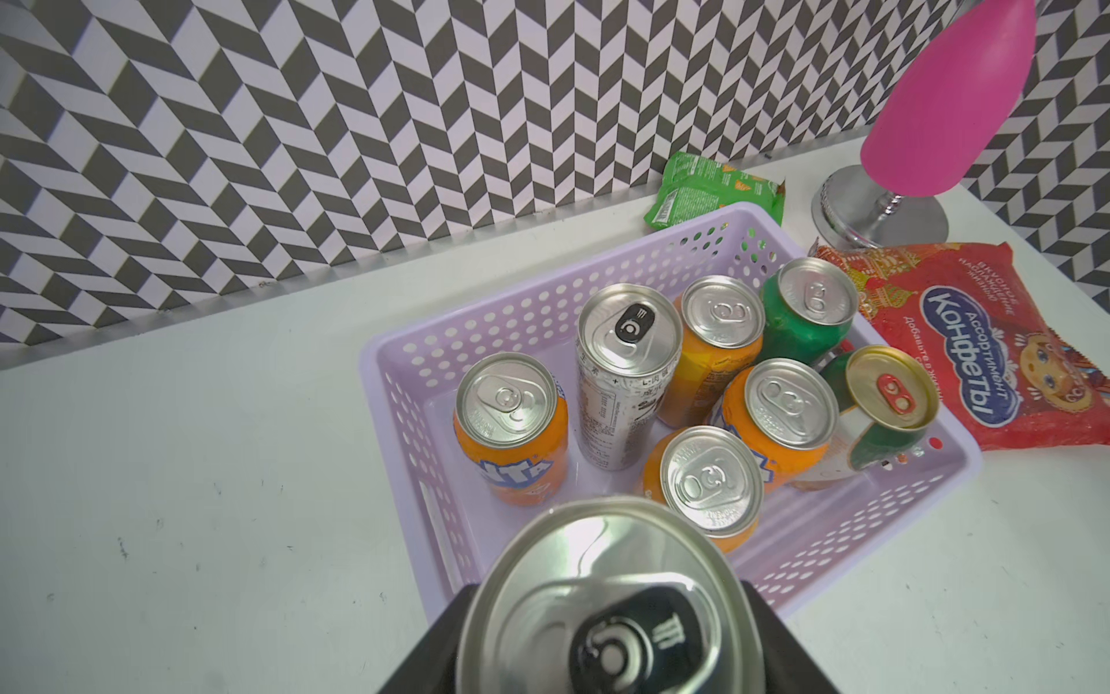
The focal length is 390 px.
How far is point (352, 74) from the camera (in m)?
0.286
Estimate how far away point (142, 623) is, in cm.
25.4
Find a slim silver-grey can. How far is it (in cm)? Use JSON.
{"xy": [606, 602], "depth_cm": 7.8}
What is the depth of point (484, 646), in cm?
7.2
